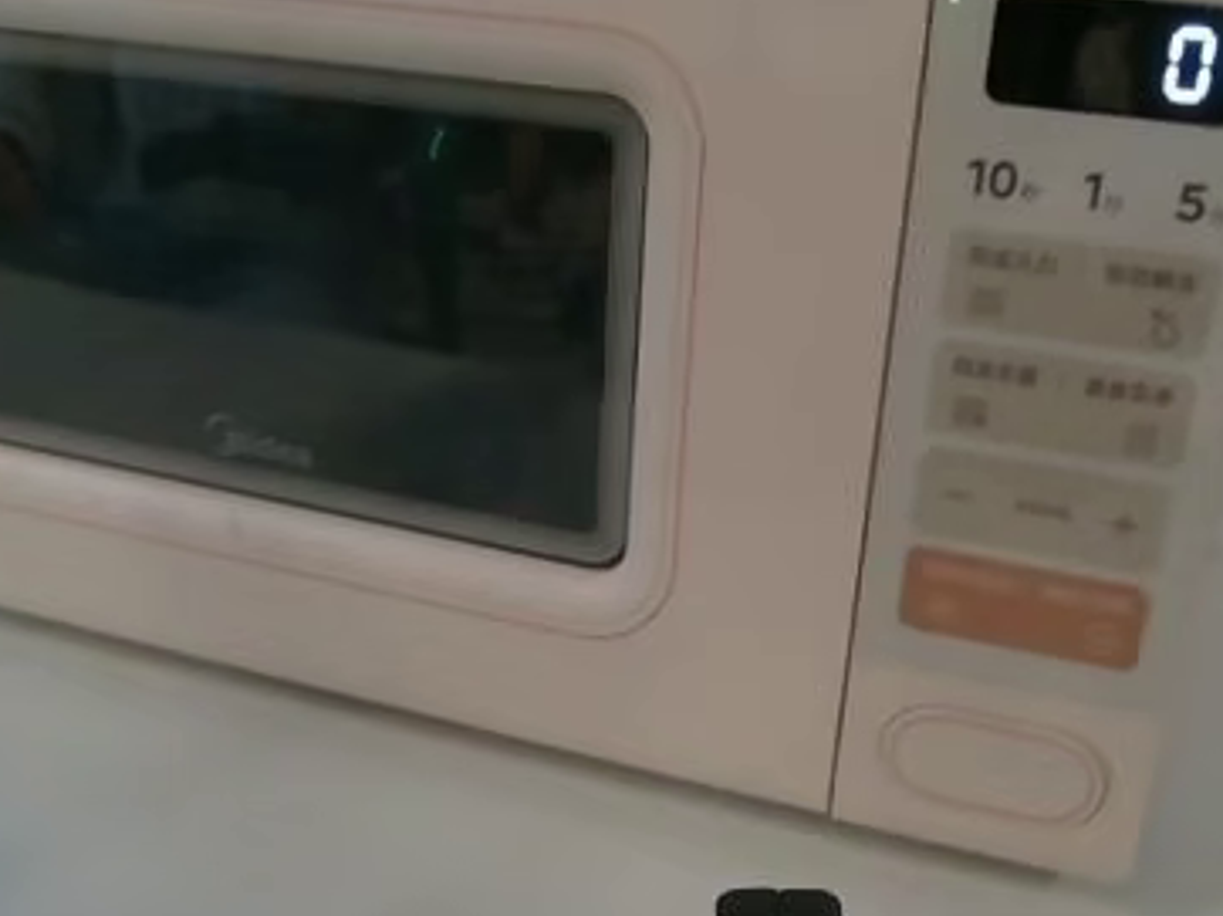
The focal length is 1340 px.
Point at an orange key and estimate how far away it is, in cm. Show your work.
Position in the image: (1025, 610)
Edges: (903, 585), (1142, 630)
Span in pixels = √((1142 - 903)² + (630 - 585)²) = 243 px
Real span ≈ 5.8 cm
Depth = focal length × real span / span in pixels = 1340 × 5.8 / 243 = 32.0 cm
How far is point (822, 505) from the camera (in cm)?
33.2
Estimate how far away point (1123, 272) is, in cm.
29.2
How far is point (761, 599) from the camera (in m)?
0.347
